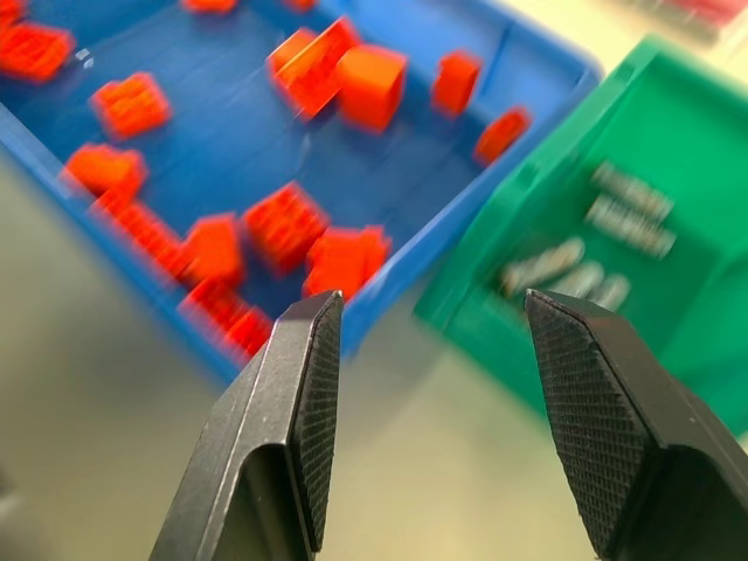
1. How long is the silvery-white battery at (x=609, y=215), measured along its longest visible side?
A: 5 cm
B: 3 cm
A
2. How distant is the grey battery at (x=520, y=275) from the silvery-white battery at (x=609, y=215)?
A: 5 cm
B: 8 cm
B
3. Please report the distance between the lens and the silvery-white battery at (x=609, y=215).
A: 14 cm
B: 27 cm
B
